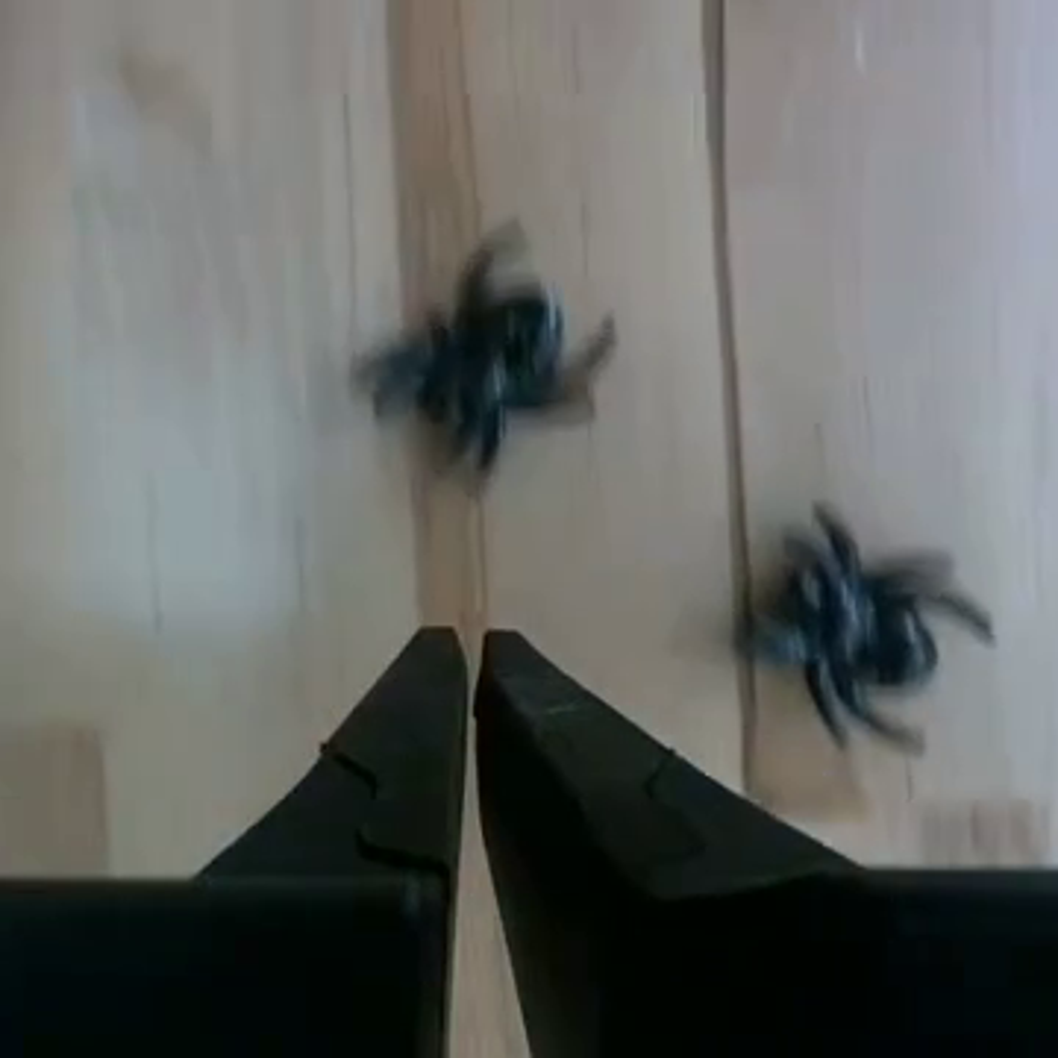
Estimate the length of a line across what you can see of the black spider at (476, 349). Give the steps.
Real span ~ 2.1 cm
Edge pixels: (436, 307), (541, 417)
Span in pixels = sqrt((541 - 436)**2 + (417 - 307)**2) = 152 px
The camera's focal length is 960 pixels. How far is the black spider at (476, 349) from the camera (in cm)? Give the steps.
Distance from the camera = focal length * real span / span in pixels = 960 * 2.1 / 152 = 13.3 cm
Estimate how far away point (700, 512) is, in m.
0.130
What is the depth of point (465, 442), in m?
0.129
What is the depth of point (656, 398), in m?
0.130
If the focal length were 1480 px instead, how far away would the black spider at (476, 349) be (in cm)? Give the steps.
Distance from the camera = focal length * real span / span in pixels = 1480 * 2.1 / 152 = 20.4 cm
